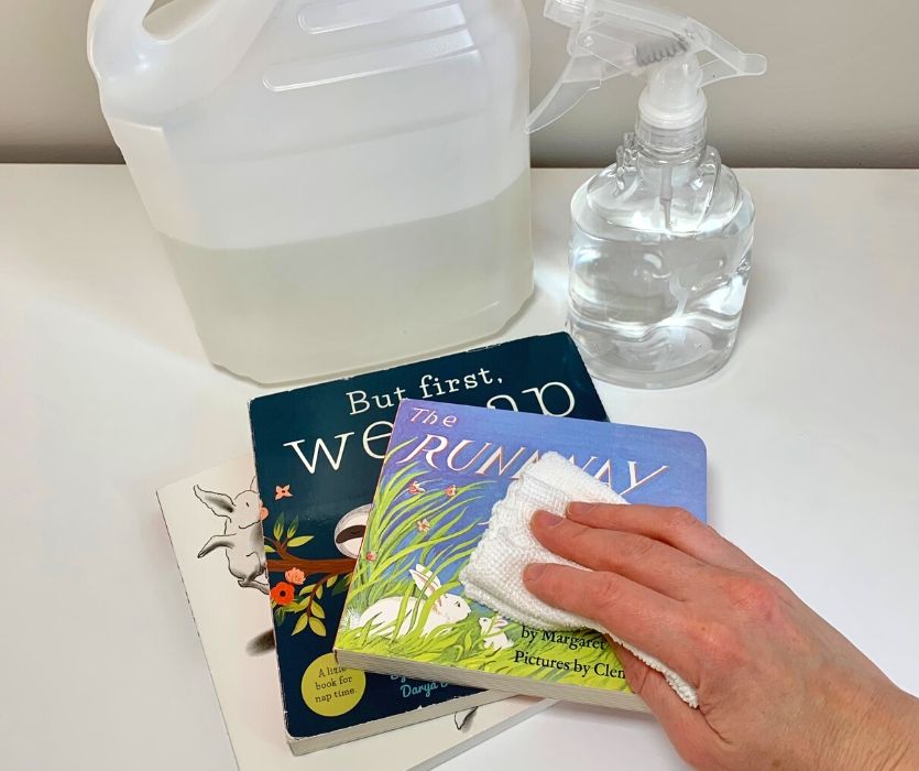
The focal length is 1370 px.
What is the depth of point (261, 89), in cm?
73.4
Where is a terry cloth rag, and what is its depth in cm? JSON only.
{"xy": [526, 550], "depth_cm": 69.8}
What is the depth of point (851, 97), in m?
0.942
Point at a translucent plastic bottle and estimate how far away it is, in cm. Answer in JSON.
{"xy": [659, 263], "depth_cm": 84.2}
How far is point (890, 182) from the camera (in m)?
0.959
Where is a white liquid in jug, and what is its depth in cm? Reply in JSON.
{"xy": [361, 293], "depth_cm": 82.7}
